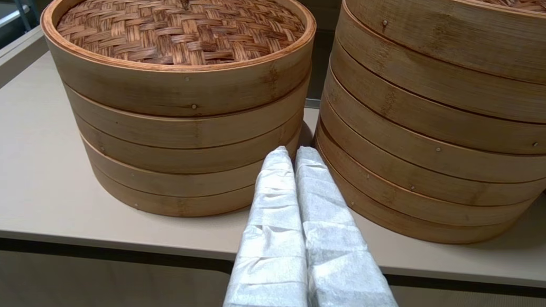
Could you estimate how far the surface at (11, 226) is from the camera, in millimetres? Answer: roughly 304 mm
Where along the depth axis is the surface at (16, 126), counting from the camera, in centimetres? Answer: roughly 40.8 cm
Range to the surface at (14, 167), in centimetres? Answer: roughly 35.8 cm
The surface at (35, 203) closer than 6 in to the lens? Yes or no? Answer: no
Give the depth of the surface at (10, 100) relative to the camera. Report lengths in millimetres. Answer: roughly 445 mm
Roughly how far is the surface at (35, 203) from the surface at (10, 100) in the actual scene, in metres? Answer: roughly 0.203 m
